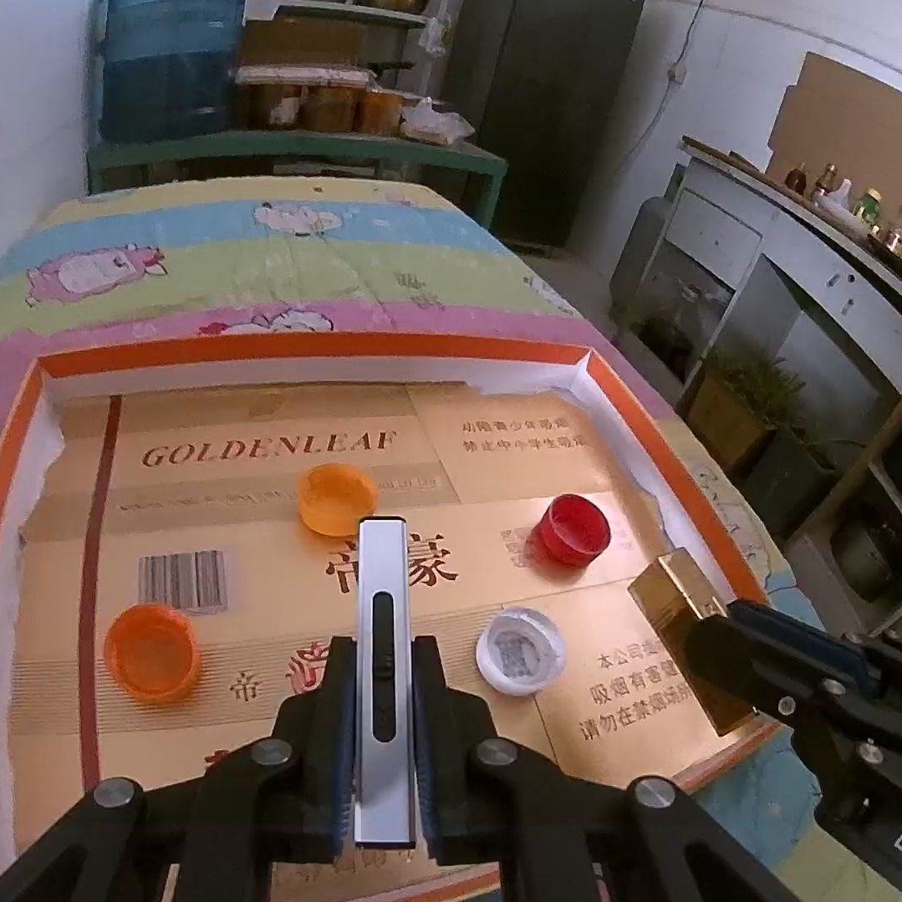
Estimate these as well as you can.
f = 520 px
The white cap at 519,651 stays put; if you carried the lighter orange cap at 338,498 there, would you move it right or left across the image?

right

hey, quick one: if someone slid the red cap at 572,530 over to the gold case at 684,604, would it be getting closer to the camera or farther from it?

closer

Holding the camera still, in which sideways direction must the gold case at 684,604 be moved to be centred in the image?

left

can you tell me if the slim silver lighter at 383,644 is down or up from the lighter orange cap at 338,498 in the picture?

down

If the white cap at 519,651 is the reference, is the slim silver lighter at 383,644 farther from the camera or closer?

closer

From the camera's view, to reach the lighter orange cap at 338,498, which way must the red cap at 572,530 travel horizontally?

left

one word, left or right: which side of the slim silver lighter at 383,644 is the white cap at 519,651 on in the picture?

right

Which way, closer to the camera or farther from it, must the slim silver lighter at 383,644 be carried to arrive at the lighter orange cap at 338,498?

farther

